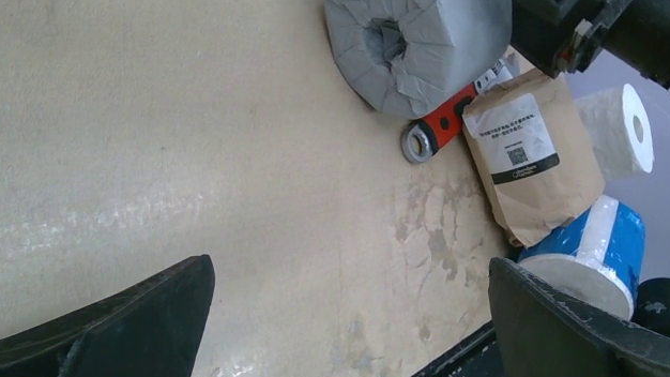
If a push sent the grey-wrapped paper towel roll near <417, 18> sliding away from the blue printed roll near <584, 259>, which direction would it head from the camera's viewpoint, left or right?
Left
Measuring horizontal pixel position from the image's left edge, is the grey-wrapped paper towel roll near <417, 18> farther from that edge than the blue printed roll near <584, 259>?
No
